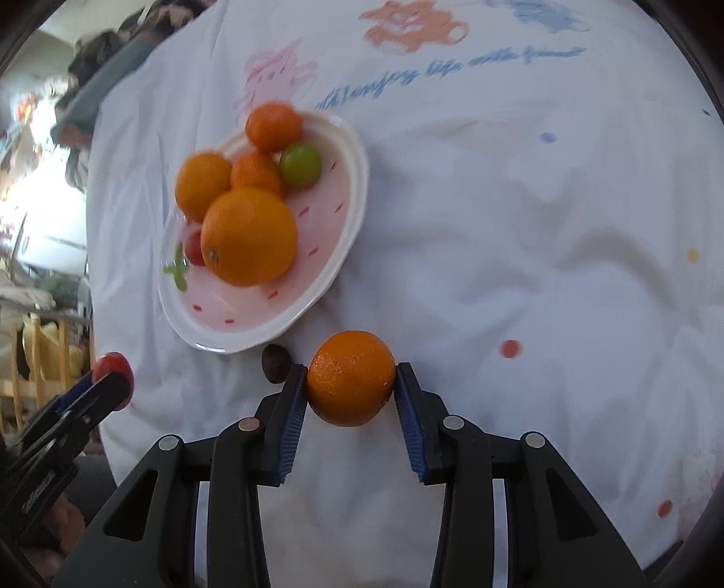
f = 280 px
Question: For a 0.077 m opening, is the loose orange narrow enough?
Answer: yes

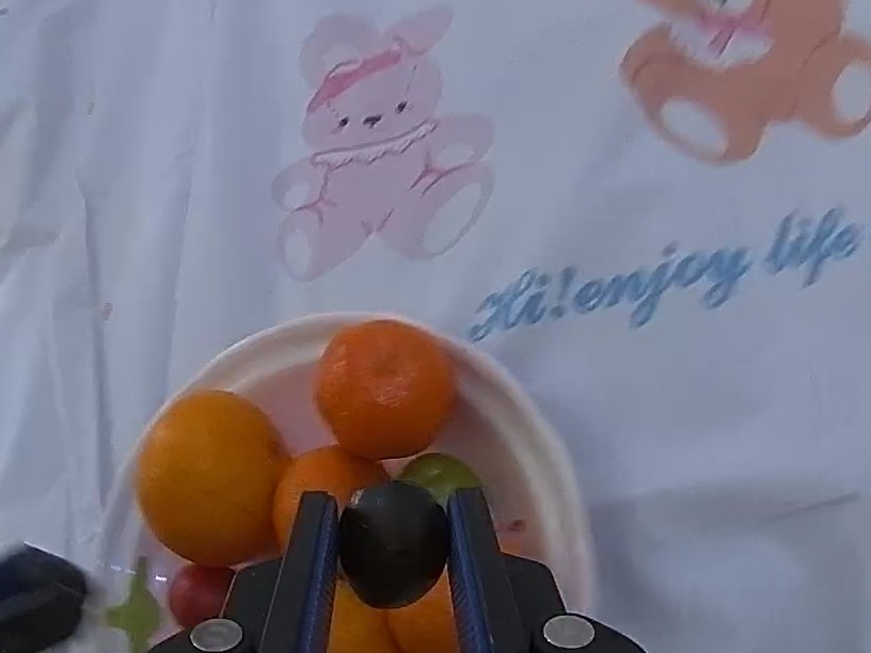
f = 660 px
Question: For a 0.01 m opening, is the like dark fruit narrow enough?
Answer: no

